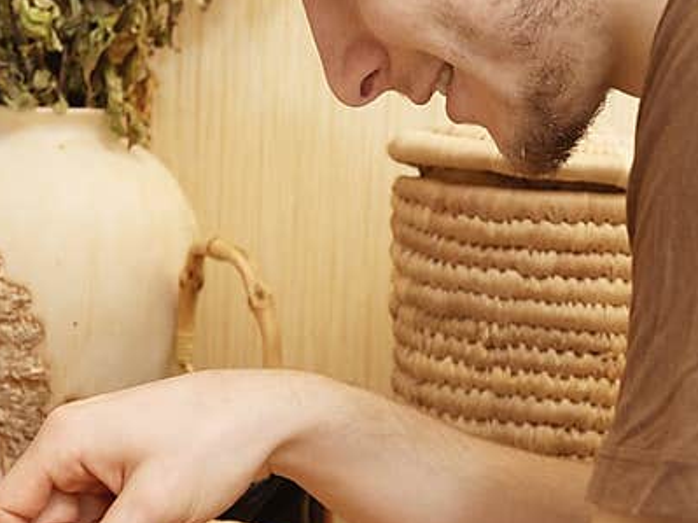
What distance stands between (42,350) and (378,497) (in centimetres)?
43

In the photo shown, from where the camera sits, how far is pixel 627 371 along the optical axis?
2.27 feet

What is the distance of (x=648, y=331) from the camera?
2.22 ft

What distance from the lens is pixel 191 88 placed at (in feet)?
5.34

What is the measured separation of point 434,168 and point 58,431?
436 millimetres

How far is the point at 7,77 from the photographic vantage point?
1415 millimetres

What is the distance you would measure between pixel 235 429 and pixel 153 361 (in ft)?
1.47

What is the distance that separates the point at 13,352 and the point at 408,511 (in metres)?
0.45

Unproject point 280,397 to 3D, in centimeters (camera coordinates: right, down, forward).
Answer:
(-4, 8, 101)

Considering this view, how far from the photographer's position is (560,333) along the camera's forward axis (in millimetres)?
1226

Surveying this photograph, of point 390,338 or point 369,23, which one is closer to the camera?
point 369,23

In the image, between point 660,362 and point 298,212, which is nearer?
point 660,362

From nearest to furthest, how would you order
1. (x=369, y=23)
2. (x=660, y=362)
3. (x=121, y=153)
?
(x=660, y=362)
(x=369, y=23)
(x=121, y=153)

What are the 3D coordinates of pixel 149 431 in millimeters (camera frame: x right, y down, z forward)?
(-108, 92, 965)

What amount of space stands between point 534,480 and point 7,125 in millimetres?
561

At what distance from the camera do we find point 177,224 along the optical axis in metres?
1.43

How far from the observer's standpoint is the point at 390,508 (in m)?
1.03

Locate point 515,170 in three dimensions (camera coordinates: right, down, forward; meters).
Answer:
(0.09, -0.05, 1.01)

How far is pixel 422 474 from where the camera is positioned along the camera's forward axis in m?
1.04

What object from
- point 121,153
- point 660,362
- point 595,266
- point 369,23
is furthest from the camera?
point 121,153

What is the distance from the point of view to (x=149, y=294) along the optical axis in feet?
4.59

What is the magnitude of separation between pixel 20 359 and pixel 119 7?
0.94 ft

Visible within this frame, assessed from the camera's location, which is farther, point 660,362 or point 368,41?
point 368,41
